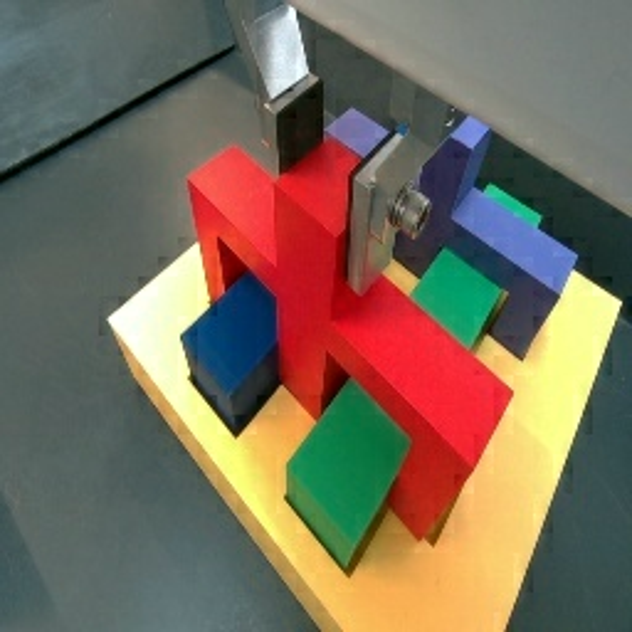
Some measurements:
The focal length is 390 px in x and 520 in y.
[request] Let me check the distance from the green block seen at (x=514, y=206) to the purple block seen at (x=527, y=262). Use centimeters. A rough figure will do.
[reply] Roughly 6 centimeters in a straight line.
